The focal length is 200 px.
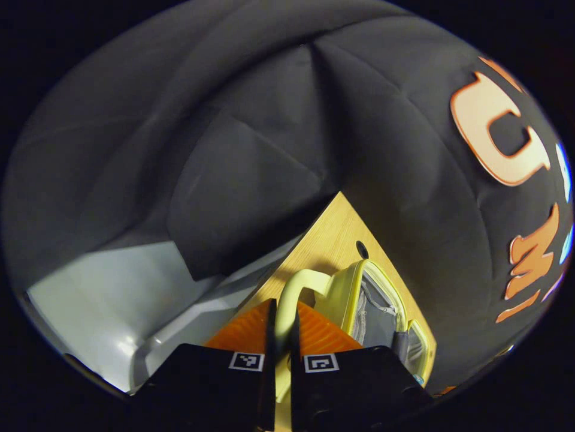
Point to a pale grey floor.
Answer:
(112, 288)

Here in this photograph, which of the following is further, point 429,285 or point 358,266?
point 429,285

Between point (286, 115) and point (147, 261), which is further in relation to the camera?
point (147, 261)

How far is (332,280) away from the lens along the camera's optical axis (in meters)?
0.191

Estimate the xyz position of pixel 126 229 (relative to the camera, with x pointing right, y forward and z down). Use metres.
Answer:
(-0.627, 0.553, 0.055)

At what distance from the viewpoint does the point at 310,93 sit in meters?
0.408

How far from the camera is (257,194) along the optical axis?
1.877ft

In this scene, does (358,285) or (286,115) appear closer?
(358,285)

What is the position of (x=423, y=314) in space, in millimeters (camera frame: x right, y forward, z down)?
(606, 579, 484)

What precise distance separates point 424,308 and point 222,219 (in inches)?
35.85

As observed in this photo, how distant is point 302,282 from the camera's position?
0.519 ft

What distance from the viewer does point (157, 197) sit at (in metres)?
0.543

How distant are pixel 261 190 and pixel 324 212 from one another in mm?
243

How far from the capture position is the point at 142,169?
39.9 centimetres

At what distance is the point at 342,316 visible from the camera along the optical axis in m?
0.138

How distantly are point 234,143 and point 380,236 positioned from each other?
0.546 meters

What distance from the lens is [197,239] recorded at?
66.8cm

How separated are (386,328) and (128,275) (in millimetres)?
922
